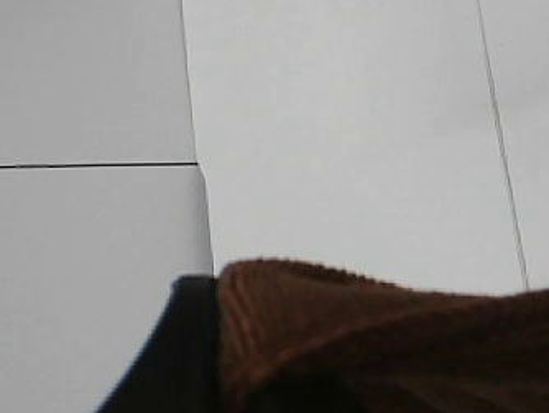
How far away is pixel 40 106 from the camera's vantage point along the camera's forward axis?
1.05m

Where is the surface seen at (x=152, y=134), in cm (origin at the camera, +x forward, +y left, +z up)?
(112.5, 17.2, 10.1)

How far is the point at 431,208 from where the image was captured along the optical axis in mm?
787

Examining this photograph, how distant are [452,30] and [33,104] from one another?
22.37 inches

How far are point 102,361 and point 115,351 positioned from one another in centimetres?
2.1

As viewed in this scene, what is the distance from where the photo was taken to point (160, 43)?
3.792 feet

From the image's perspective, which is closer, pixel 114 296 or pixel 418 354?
pixel 418 354

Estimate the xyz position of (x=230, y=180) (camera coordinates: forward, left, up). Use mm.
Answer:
(1098, 59, 35)

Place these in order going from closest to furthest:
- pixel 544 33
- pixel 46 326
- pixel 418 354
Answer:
1. pixel 418 354
2. pixel 544 33
3. pixel 46 326

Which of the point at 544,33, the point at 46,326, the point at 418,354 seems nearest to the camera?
the point at 418,354

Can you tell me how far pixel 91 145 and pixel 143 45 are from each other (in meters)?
0.17

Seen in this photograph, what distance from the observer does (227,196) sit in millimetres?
1109

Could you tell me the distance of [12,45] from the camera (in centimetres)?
104.4

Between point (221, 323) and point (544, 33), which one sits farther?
point (544, 33)

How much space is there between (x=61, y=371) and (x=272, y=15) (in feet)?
1.67

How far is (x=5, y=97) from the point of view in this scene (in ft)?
3.38

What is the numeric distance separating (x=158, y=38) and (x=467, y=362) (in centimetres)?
110.5

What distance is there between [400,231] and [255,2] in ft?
1.24

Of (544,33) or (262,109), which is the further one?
(262,109)

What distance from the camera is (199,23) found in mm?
1157

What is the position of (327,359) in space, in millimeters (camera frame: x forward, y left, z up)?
(92, -6, -17)

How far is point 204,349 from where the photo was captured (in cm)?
9.5

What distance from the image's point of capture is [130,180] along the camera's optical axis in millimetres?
1096
